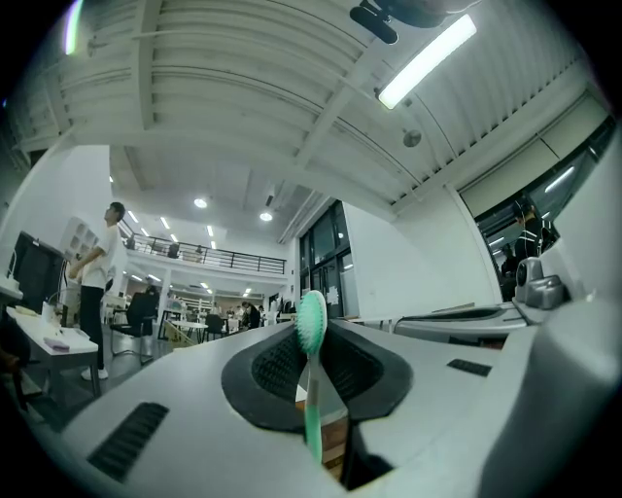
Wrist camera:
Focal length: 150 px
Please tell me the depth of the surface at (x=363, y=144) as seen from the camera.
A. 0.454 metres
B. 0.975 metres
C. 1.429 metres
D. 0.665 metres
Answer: C.
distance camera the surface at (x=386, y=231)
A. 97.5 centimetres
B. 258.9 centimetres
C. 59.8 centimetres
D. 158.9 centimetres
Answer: B.
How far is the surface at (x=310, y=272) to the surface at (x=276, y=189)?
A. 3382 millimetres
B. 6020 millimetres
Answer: A.
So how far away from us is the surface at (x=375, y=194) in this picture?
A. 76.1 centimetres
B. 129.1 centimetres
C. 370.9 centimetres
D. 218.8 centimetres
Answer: D.
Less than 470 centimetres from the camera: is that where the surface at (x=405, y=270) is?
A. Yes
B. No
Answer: A.
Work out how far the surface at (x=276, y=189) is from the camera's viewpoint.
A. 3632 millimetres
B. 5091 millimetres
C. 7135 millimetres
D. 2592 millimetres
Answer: B.
